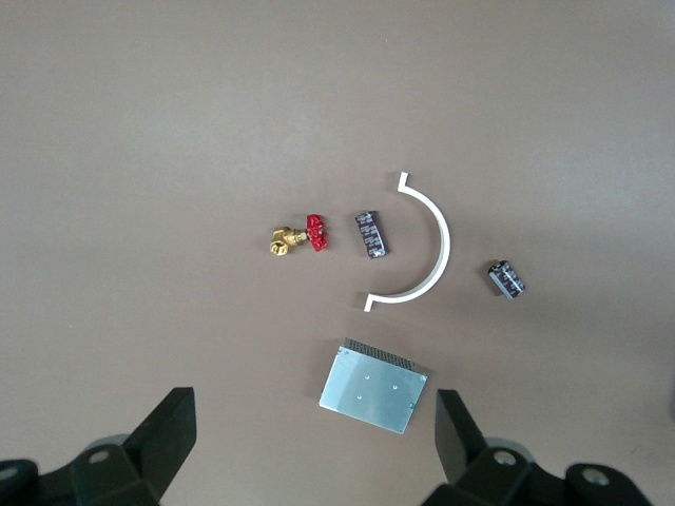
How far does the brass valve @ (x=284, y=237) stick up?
0.035m
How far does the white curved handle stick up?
0.021m
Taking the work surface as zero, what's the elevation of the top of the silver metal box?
0.037m
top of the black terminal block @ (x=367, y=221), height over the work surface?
0.030m
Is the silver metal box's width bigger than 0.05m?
Yep
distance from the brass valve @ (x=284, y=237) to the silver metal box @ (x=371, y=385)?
0.242m
